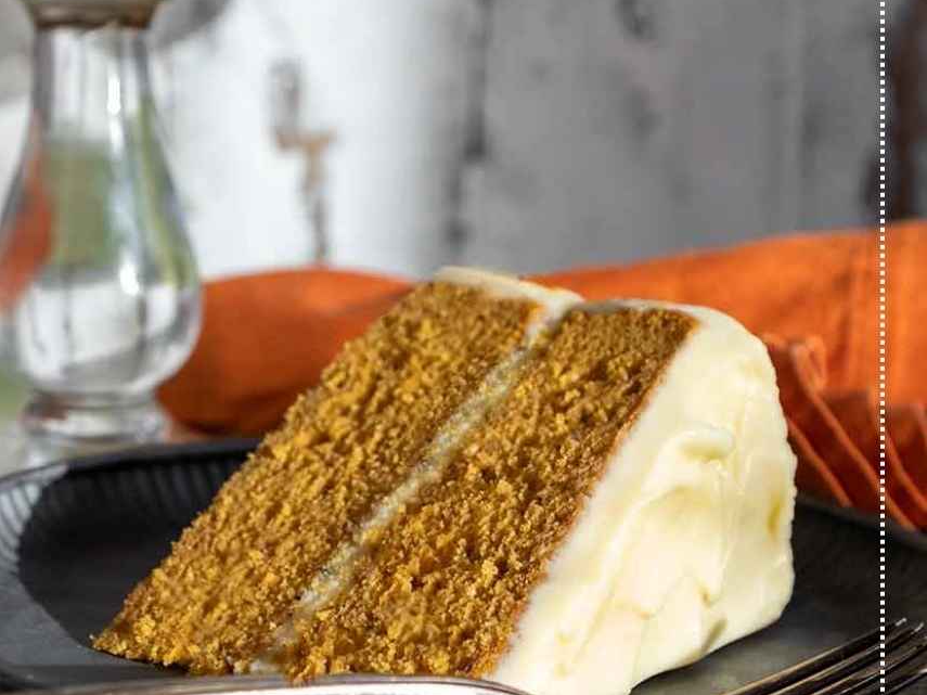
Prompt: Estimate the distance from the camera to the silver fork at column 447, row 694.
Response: About 502 millimetres

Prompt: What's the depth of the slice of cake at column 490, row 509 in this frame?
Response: About 561 millimetres

